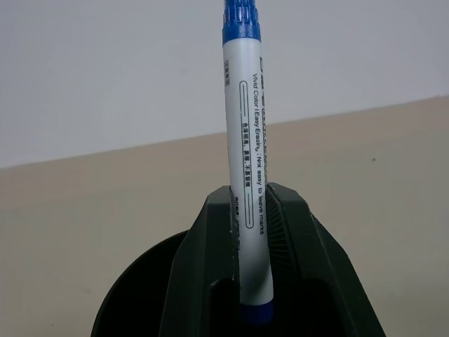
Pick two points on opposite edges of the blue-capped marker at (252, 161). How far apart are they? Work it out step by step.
Actual size ≈ 1.2 cm
Opposite edges: (229, 163), (265, 161)
Apparent size = √((265 - 229)² + (163 - 161)²) = 36 px
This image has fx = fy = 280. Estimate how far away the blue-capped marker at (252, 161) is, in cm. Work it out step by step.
Distance = focal length × actual size / apparent size = 280 × 1.2 / 36 = 9.3 cm
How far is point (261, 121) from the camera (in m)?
0.092
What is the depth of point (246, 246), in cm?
9.1
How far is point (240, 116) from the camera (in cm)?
9.2
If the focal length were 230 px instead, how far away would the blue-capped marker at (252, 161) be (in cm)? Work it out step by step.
Distance = focal length × actual size / apparent size = 230 × 1.2 / 36 = 7.7 cm
